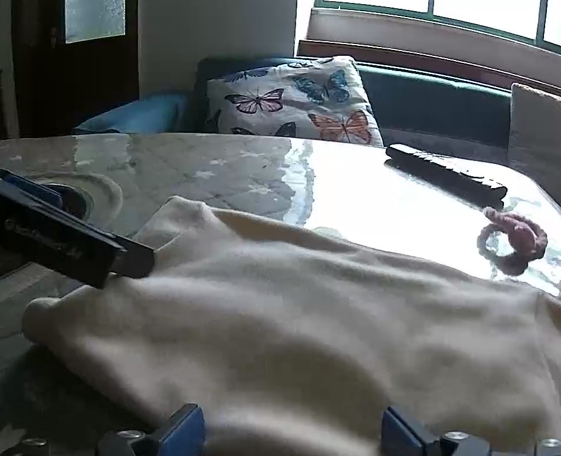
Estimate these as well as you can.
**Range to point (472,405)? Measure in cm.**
The depth is 15.1 centimetres.

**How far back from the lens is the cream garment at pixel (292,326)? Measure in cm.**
Roughly 19.3 centimetres from the viewpoint.

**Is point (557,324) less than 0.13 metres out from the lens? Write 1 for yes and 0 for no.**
0

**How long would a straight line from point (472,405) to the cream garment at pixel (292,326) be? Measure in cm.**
~8.6 centimetres

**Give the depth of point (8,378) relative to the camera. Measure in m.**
Its depth is about 0.184 metres.

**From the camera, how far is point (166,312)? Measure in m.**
The depth is 0.202 metres.

